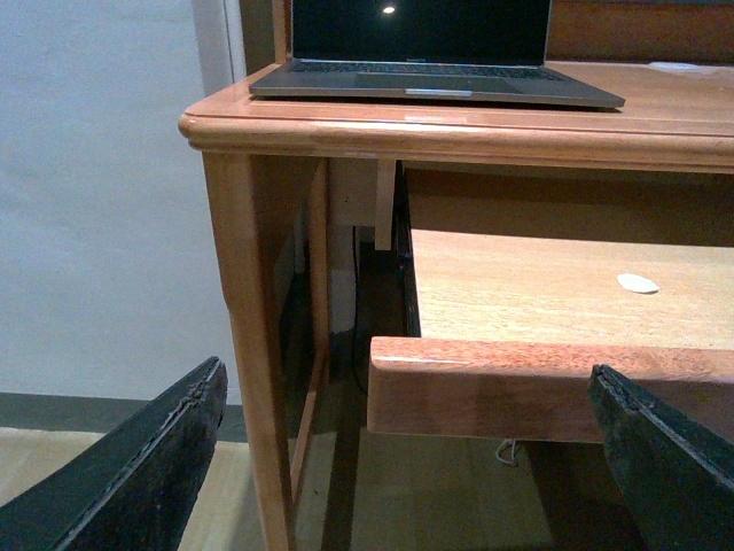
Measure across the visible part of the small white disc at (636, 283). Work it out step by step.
Physical span ≈ 2.5 cm
Opposite edges: (617, 280), (658, 288)
Apparent span = √((658 − 617)² + (288 − 280)²) = 42 px
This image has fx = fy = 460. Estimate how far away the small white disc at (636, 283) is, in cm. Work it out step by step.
Depth = focal length × physical span ÷ apparent span = 460 × 2.5 ÷ 42 = 27.4 cm
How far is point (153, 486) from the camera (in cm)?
7.3
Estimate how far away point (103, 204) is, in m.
0.677
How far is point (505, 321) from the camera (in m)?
0.251
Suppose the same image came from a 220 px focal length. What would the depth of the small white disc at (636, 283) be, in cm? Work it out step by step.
Depth = focal length × physical span ÷ apparent span = 220 × 2.5 ÷ 42 = 13.1 cm
